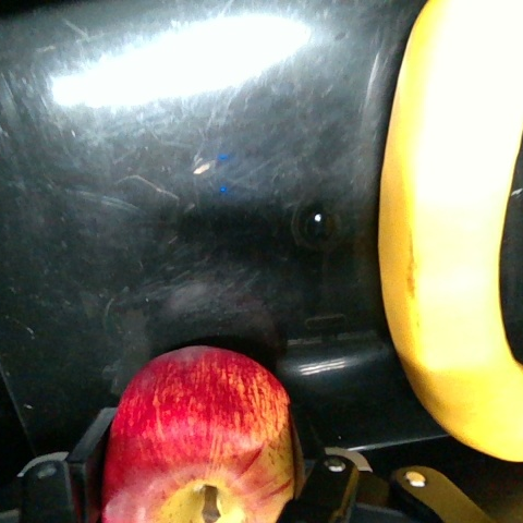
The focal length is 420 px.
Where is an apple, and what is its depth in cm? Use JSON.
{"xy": [199, 449], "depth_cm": 12.5}
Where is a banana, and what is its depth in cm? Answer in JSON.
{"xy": [469, 73], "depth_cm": 12.4}
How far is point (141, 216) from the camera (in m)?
0.167
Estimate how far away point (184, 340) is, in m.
0.182
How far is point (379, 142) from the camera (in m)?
0.158
